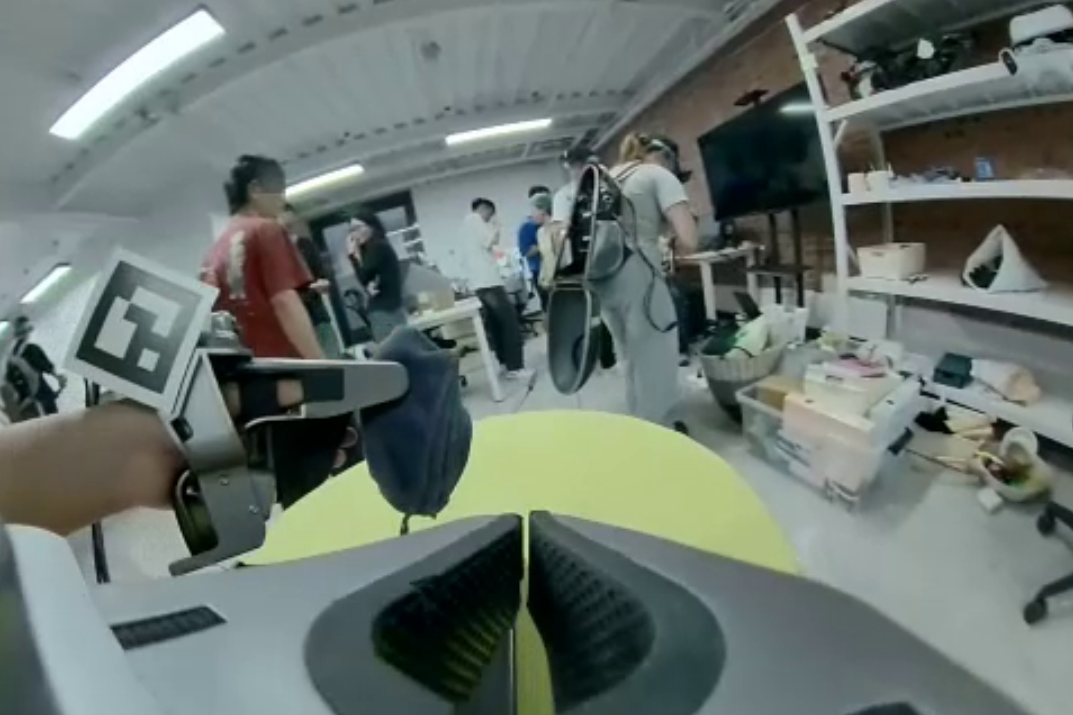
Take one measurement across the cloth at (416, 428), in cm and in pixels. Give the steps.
True span ≈ 13.6 cm
Endpoints: (406, 516), (428, 337)
Apparent span = √((428 − 406)² + (516 − 337)²) = 180 px
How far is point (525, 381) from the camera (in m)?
2.982
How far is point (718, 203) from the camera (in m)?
2.566
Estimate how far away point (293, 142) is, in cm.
306.3
